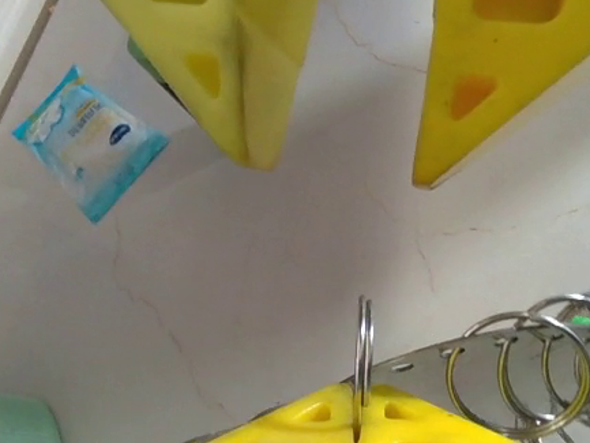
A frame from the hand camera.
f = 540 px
I need to know: is the spot at pixel 465,179 nearer the camera than the spot at pixel 461,67 is? no
I need to know: is the spot at pixel 59,67 nearer the camera than the spot at pixel 436,220 is? no
I need to know: is the spot at pixel 153,299 nearer the camera than the spot at pixel 81,116 is? yes
Give me the range from the camera to the spot at pixel 233,190. Reply in plain English. It's about 41.3 cm away.
How long would a straight line from the spot at pixel 59,67 to the spot at pixel 465,179 be? Reply in plain English. I'd say 48.5 cm.
